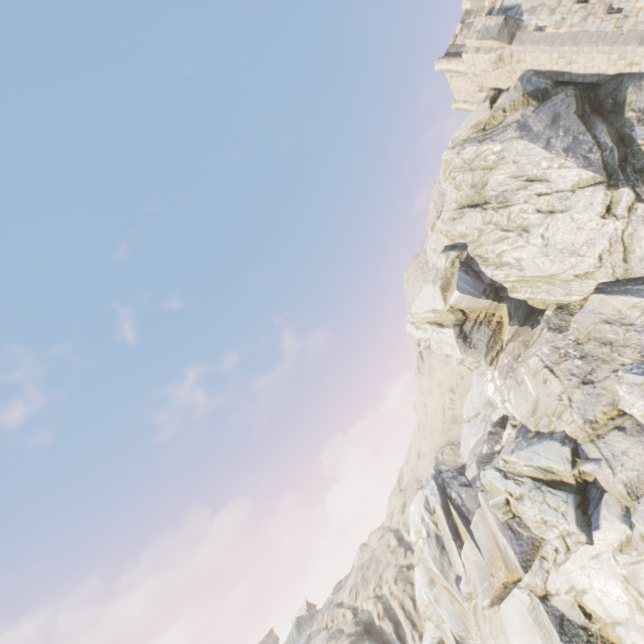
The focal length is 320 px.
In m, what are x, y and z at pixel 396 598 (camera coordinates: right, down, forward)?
(6.55, 24.14, 28.14)

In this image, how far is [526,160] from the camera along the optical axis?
19.4m

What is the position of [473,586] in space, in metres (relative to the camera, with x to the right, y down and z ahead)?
(8.62, 15.03, 18.33)

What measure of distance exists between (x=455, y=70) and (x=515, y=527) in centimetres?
3390

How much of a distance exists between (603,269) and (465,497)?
16.1 metres

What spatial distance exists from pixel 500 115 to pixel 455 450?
3486cm

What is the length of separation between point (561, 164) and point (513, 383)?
44.1ft

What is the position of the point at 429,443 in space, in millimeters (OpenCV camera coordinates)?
(17733, 20064, 53281)

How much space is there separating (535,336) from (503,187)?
991cm

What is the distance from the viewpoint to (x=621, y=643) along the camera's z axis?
11.9 metres

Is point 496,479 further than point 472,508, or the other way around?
point 472,508

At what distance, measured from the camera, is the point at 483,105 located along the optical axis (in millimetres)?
24453

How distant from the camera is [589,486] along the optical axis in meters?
15.1

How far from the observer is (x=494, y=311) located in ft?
77.9

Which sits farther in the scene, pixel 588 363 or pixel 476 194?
pixel 476 194

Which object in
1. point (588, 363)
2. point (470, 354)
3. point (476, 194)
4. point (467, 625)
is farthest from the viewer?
point (470, 354)

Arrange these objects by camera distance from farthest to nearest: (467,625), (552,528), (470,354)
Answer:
(470,354), (467,625), (552,528)

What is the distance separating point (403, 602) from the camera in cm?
2712

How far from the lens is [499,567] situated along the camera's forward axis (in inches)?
687

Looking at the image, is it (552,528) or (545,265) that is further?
(545,265)

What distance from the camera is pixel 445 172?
1127 inches

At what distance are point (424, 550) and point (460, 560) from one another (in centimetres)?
385

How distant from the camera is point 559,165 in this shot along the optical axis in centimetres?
1797
